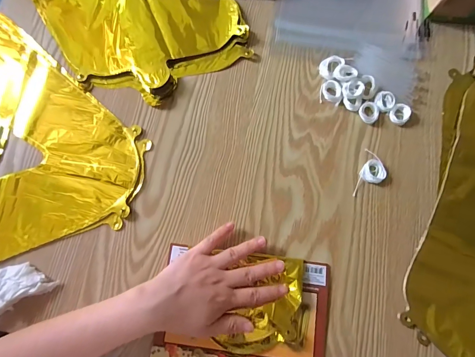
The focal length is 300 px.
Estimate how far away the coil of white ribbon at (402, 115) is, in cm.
39.6
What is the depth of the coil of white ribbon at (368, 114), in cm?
39.8
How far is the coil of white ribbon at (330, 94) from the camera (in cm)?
40.7
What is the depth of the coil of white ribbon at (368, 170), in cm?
38.1
